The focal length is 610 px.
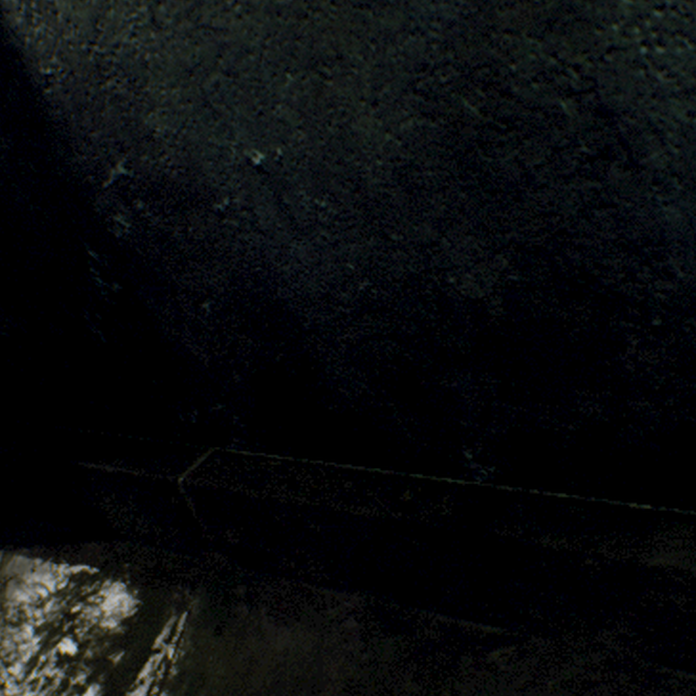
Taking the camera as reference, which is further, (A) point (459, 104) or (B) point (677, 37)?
(A) point (459, 104)

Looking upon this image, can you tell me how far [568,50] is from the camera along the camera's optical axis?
0.63 meters

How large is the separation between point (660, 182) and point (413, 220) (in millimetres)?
312

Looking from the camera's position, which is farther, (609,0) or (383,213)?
(383,213)

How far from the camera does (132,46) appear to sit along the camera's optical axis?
3.04 feet

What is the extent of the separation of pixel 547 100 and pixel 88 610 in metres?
1.37

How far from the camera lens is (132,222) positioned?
1.11 metres

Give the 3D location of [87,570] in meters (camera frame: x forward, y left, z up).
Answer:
(1.47, 0.57, -0.51)

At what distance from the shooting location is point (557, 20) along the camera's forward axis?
63 cm

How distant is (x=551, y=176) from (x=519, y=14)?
0.17 meters

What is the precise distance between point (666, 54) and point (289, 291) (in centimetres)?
61

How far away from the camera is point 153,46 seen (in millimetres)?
909

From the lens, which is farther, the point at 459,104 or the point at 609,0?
the point at 459,104

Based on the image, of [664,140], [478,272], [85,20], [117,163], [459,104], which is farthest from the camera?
[117,163]

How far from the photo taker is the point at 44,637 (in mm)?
1429

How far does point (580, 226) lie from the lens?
2.32 ft

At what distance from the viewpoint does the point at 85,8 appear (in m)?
0.94

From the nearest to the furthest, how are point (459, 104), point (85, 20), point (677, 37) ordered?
point (677, 37), point (459, 104), point (85, 20)

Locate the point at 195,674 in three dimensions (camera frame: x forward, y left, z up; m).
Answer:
(1.19, 0.28, -0.63)

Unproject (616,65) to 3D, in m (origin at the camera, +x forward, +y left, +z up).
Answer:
(0.61, -0.28, 0.29)

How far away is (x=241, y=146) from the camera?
36.0 inches

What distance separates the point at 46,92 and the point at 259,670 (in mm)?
1019

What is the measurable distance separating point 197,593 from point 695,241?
1143 mm
